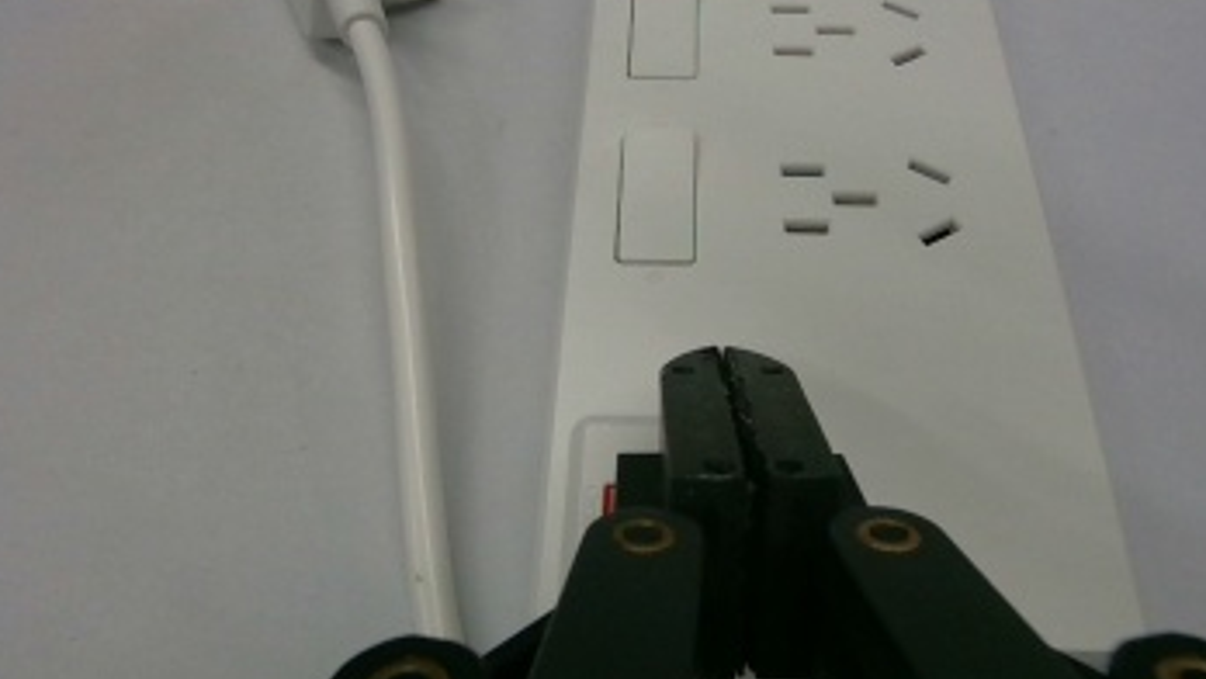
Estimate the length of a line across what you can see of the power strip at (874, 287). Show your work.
True span ~ 8.3 cm
Endpoints: (569, 261), (1062, 303)
Span in pixels = sqrt((1062 - 569)**2 + (303 - 261)**2) = 495 px
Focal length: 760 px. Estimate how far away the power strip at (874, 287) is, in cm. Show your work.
Depth = focal length * true span / span in pixels = 760 * 8.3 / 495 = 12.7 cm
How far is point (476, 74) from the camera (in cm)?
18.4
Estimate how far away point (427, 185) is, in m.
0.168
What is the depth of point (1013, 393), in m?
0.118
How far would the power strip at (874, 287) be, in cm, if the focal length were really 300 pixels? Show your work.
Depth = focal length * true span / span in pixels = 300 * 8.3 / 495 = 5.0 cm
